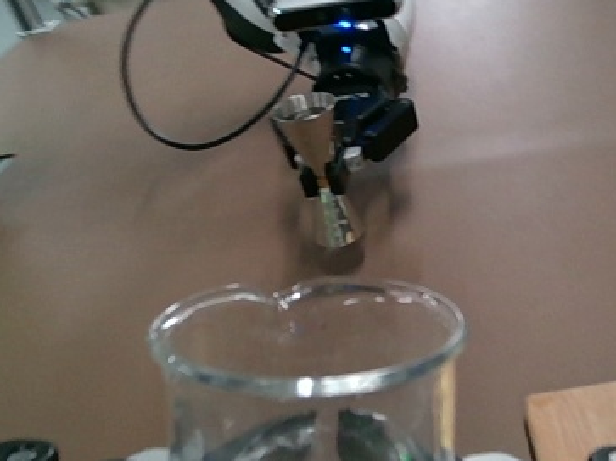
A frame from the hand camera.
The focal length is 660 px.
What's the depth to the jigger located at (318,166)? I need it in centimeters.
50.3cm
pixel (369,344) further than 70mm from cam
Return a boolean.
true
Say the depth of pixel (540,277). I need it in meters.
0.483m
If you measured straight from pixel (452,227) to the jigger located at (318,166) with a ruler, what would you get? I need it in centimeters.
13.5cm
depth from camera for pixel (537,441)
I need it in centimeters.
36.4cm
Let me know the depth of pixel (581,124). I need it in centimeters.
62.2cm
